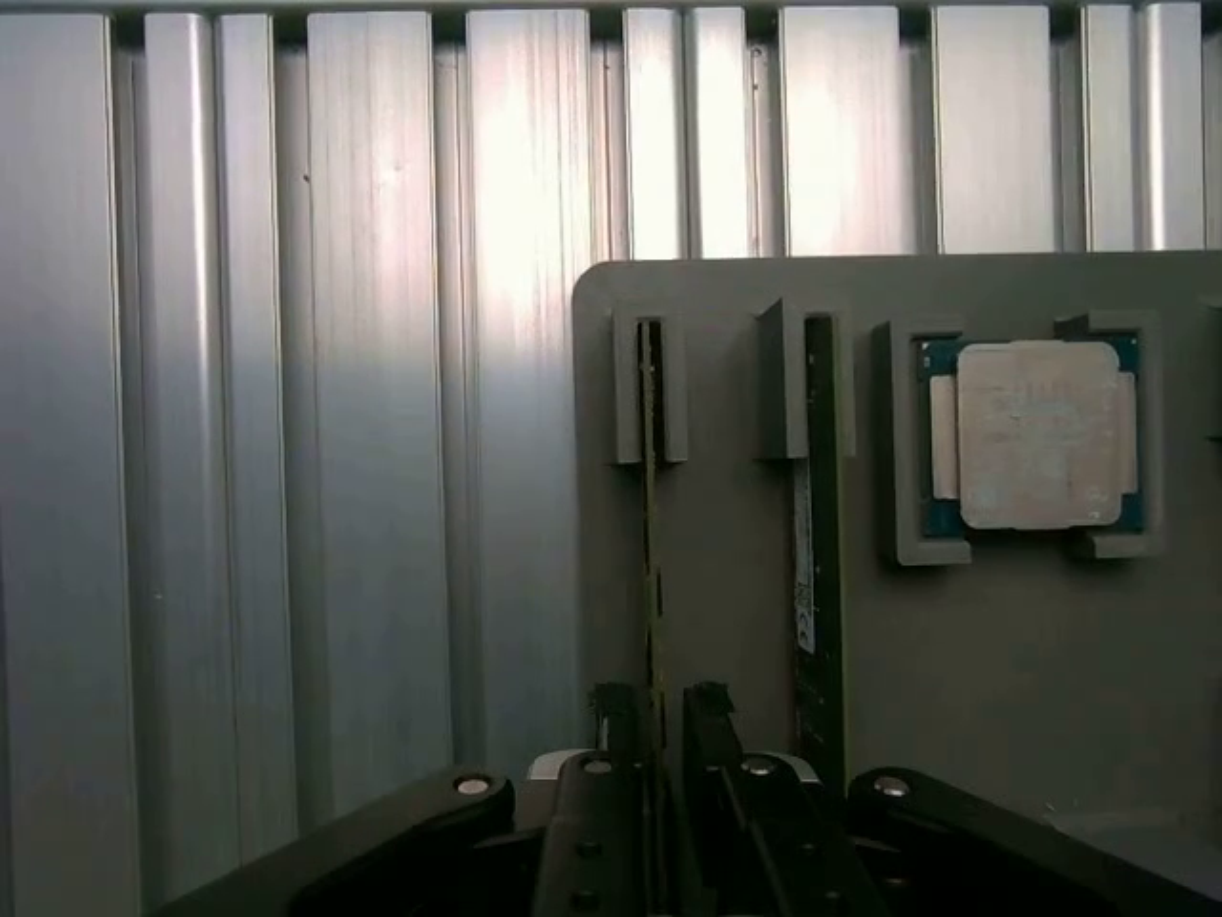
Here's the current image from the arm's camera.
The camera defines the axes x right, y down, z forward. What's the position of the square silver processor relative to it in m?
(0.098, -0.007, 0.171)

